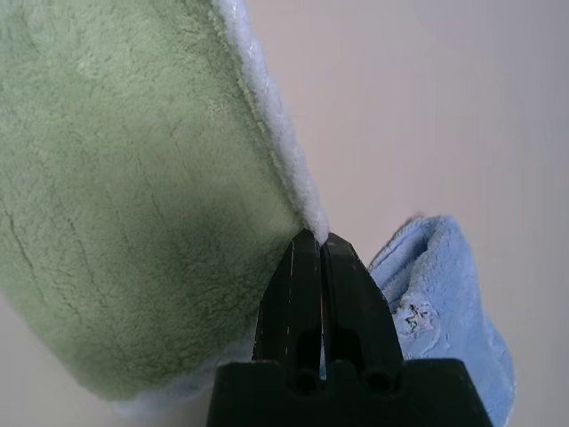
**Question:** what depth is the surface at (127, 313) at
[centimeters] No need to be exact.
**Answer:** 13

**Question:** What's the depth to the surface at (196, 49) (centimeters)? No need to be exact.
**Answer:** 13

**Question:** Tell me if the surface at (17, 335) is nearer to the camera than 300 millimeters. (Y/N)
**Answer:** Y

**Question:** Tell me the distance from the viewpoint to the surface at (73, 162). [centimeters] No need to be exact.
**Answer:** 12

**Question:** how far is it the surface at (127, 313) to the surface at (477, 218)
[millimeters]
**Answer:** 294

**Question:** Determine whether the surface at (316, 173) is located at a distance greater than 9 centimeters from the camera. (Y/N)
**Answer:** Y

